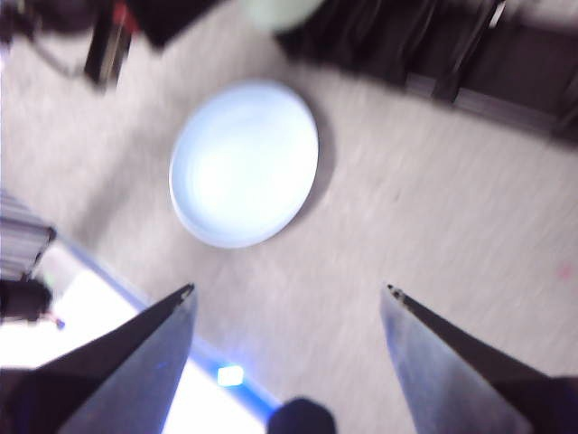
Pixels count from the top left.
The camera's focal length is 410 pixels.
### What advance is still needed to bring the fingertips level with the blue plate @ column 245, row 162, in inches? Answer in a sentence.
Along the tool axis, the blue plate @ column 245, row 162 sits beyond the tool tip by 14.9 in.

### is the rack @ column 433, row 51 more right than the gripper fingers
Yep.

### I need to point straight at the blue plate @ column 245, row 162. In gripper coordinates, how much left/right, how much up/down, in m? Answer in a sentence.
To center the blue plate @ column 245, row 162 on the tool axis, the gripper moves 0.062 m left and 0.048 m down.

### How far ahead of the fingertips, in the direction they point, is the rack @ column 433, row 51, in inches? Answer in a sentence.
Projected onto the approach axis, the distance from the fingertips to the rack @ column 433, row 51 comes to 13.8 in.

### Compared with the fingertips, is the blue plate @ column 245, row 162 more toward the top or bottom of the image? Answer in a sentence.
The blue plate @ column 245, row 162 is nearer the top of the image than the fingertips.

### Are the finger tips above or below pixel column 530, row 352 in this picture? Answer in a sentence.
In the picture, the finger tips are above pixel column 530, row 352.

